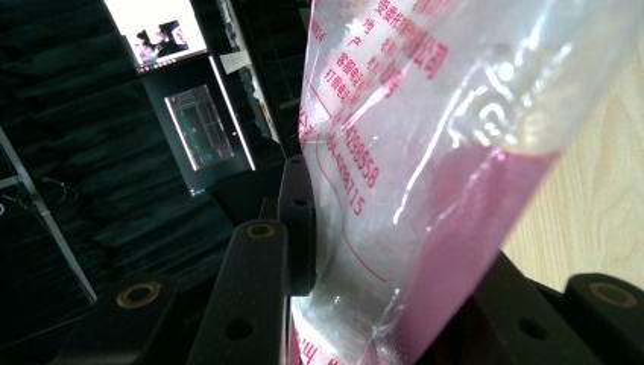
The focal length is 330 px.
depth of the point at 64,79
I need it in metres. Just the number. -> 2.07
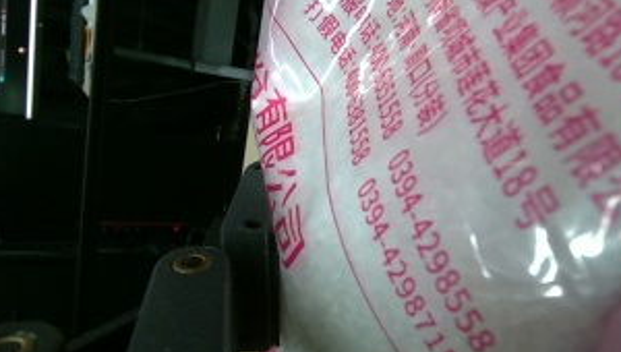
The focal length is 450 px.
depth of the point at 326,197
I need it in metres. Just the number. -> 0.07
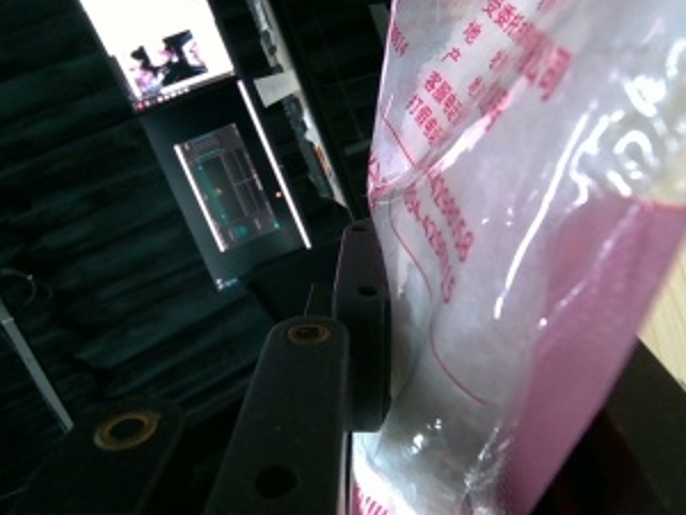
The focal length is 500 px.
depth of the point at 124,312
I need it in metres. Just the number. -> 2.45
